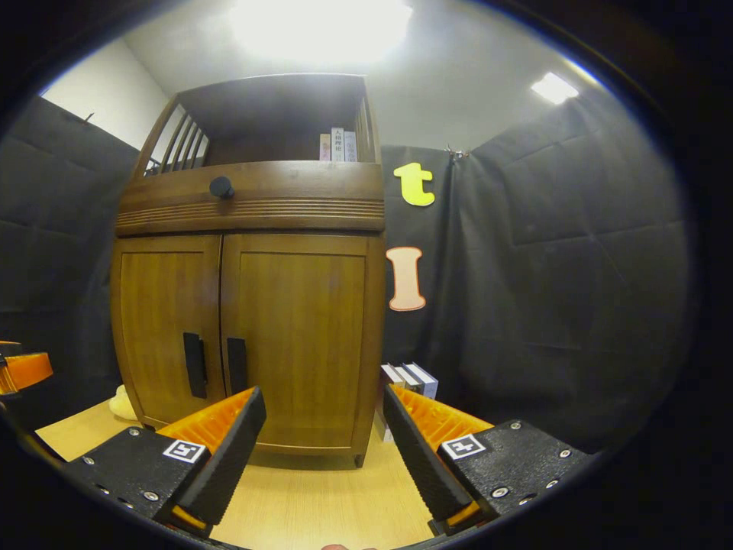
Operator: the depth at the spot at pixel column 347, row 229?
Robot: 422 mm
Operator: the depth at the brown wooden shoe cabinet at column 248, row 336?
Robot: 383 mm
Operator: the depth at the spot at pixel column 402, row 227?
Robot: 1317 mm
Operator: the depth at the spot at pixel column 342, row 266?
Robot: 421 mm
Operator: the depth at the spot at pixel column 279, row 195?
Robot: 394 mm
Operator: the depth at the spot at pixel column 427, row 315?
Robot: 1222 mm
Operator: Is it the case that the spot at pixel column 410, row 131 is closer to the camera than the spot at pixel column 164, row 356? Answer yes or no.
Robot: No
